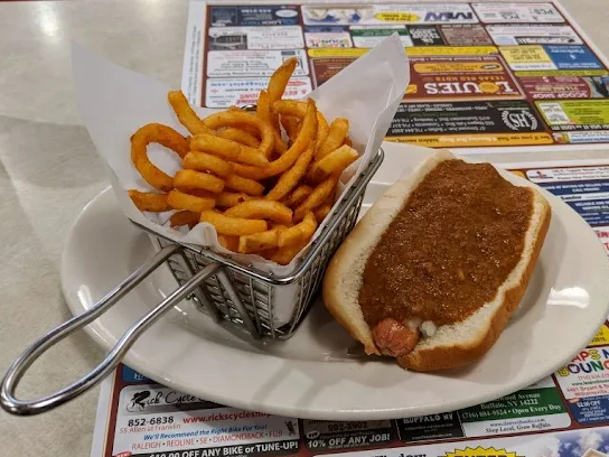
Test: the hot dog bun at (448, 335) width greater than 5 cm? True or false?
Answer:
True.
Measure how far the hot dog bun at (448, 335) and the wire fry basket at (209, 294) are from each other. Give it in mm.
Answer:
128 mm.
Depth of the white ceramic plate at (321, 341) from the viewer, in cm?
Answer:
46.9 cm.
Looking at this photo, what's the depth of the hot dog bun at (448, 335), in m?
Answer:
0.434 m.
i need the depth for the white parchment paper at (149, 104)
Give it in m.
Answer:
0.491 m.
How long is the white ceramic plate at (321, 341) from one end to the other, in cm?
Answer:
27.2 cm.
